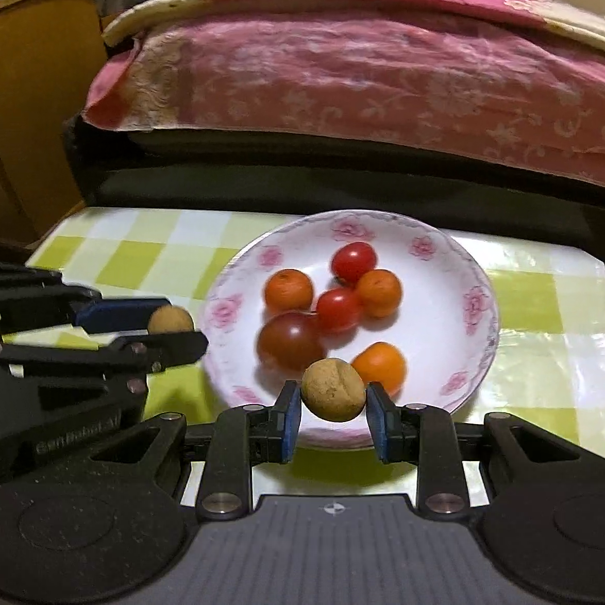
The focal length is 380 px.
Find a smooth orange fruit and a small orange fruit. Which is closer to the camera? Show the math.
Smooth orange fruit: at (381, 364), depth ~ 19.9 cm
Small orange fruit: at (289, 289), depth ~ 24.0 cm
Depths: 19.9 < 24.0
Closer to the camera: smooth orange fruit
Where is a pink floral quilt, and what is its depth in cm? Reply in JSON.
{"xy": [470, 87], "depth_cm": 23.8}
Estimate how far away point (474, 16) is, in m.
0.225
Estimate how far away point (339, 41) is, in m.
0.250
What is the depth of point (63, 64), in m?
0.527
